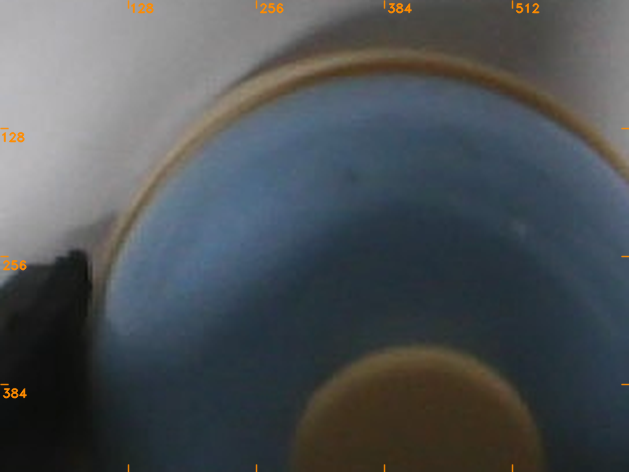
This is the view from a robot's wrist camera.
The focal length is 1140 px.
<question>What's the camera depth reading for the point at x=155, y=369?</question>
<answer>~9.6 centimetres</answer>
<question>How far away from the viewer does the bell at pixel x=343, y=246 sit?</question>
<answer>~8.9 centimetres</answer>
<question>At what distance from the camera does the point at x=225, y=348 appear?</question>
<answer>~9.1 centimetres</answer>
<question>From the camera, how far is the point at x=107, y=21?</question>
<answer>~12.7 centimetres</answer>
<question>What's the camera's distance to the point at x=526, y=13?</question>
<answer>~12.8 centimetres</answer>
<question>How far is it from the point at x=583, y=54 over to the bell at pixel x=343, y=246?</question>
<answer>~5.4 centimetres</answer>
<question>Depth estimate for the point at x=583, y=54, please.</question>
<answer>~12.9 centimetres</answer>
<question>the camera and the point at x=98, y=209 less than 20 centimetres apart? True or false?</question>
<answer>true</answer>
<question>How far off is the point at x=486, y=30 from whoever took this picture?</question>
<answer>~12.9 centimetres</answer>
